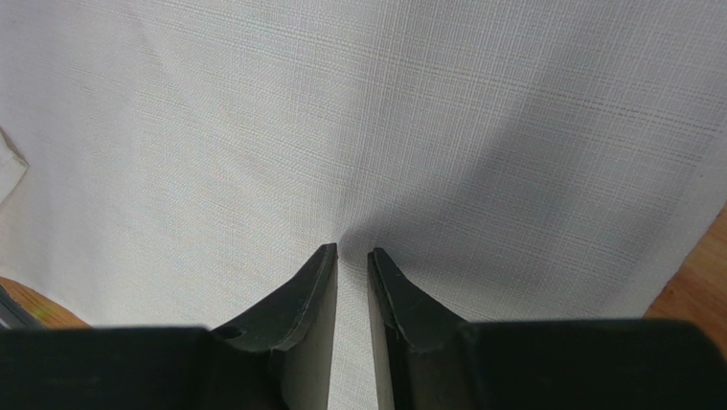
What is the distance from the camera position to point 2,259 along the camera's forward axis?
11.51 inches

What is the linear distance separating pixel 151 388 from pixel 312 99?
0.408 ft

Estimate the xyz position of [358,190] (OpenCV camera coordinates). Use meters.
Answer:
(-0.002, -0.005, 0.148)

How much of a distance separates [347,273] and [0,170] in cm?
24.4

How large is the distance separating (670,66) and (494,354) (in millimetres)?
104

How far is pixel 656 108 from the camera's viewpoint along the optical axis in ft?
0.34

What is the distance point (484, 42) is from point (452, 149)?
0.03m

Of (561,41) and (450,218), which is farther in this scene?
(450,218)

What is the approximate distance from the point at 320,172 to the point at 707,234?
11.6cm

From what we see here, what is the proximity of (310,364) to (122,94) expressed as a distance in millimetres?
166

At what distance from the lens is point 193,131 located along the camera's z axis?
0.17 meters

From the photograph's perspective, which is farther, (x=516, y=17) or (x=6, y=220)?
(x=6, y=220)

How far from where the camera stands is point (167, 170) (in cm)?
18.8

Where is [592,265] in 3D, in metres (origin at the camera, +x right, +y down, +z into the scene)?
(0.068, 0.018, 0.123)

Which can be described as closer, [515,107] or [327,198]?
[515,107]

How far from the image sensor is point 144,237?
211 millimetres

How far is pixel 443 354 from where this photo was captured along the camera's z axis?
43mm

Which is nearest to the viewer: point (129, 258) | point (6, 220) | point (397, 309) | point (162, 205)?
point (397, 309)

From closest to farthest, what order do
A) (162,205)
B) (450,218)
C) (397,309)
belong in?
(397,309)
(450,218)
(162,205)

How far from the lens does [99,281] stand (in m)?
0.24

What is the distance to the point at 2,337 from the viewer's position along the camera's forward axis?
1.32 inches

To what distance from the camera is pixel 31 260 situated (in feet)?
0.90

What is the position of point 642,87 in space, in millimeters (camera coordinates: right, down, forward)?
(70, -30, 104)
